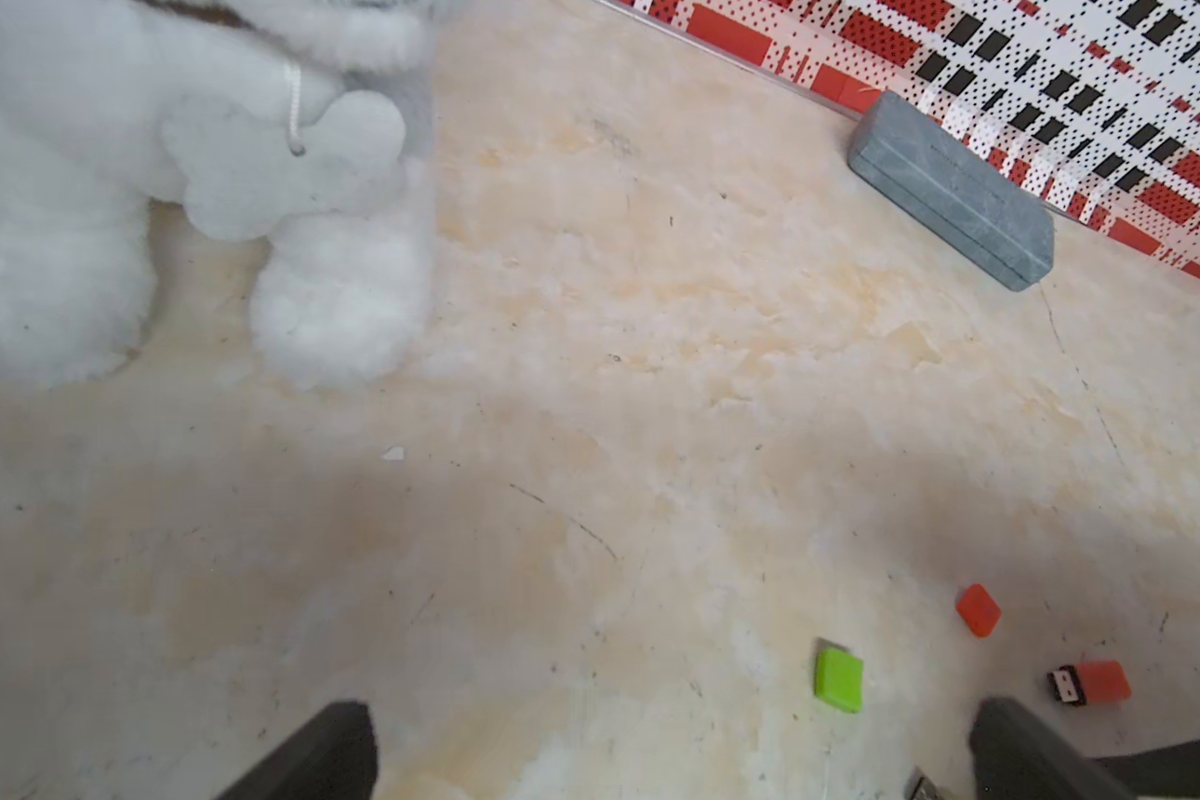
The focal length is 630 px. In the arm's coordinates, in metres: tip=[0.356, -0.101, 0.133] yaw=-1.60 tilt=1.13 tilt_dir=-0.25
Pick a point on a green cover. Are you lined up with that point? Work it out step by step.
Green cover: at (838, 678)
Going straight down, the gripper lands at: (495, 788)
Gap right in the image: about 0.127 m
Gap up in the image: about 0.037 m
Image right, in the arm's axes = (cos(yaw), sin(yaw)) = (cos(-1.60), sin(-1.60)) = (-0.029, -1.000)
Image up, in the arm's axes = (-sin(yaw), cos(yaw)) = (1.000, -0.029)
Move = gap right * image right + gap up * image up = 0.127 * (-0.029, -1.000) + 0.037 * (1.000, -0.029) = (0.033, -0.128) m
New position = tip + move = (0.356, -0.101) + (0.033, -0.128) = (0.389, -0.229) m
Length of the move = sqrt(0.033^2 + (-0.128)^2) = 0.132 m
Lined up (within 0.02 m)? 0.132 >= 0.02, so no
